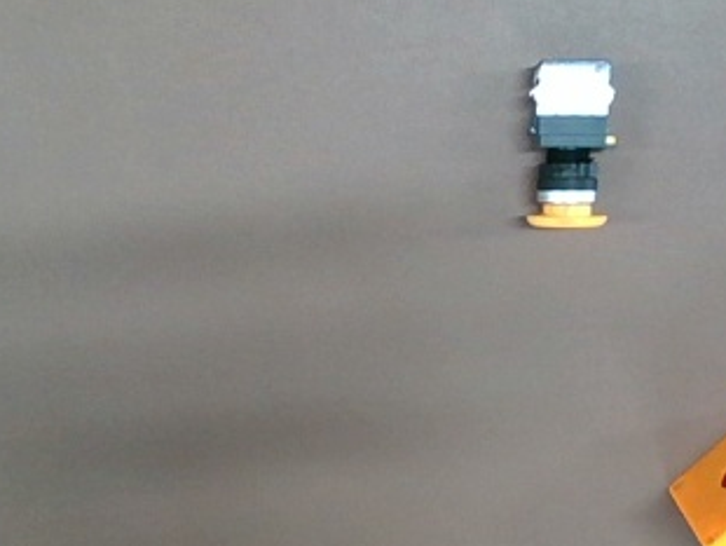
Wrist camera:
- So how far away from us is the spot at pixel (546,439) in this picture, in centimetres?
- The spot at pixel (546,439) appears at a camera distance of 48.2 cm.
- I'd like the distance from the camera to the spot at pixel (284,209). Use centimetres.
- From the lens, the spot at pixel (284,209) is about 46.9 cm away.
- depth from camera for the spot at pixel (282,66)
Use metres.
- Seen from the camera, the spot at pixel (282,66) lies at a depth of 0.456 m.
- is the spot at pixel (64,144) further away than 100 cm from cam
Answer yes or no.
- No.
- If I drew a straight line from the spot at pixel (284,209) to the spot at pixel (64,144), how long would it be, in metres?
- The 3D distance between the spot at pixel (284,209) and the spot at pixel (64,144) comes to 0.113 m.
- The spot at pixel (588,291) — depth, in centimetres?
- From the viewpoint of this photo, the spot at pixel (588,291) is 46.5 cm away.
